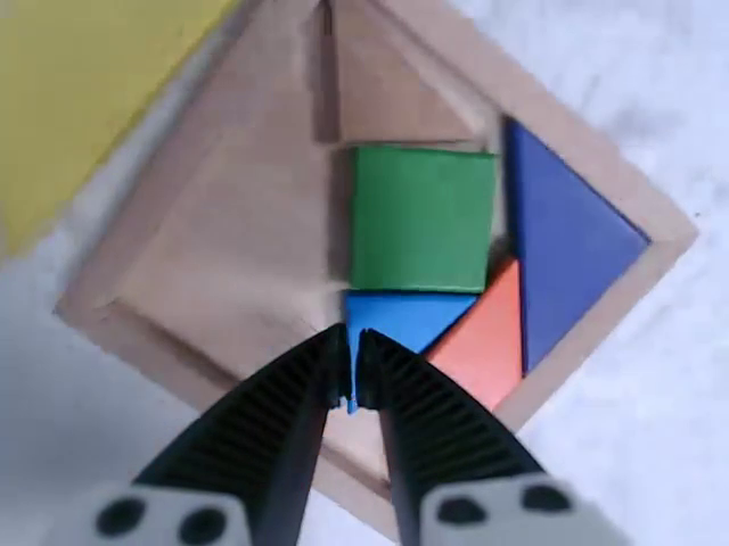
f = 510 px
(1) If a detector's box slid from the dark blue triangle at (564,239) onto the wood-coloured triangle at (386,92) by mistake, did it slide left or right?
(1) left
(2) right
Solution: (1) left
(2) Hauling the dark blue triangle at (564,239) over to the green square, which side of the dark blue triangle at (564,239) is the trailing side, left or right?
(1) left
(2) right
Solution: (2) right
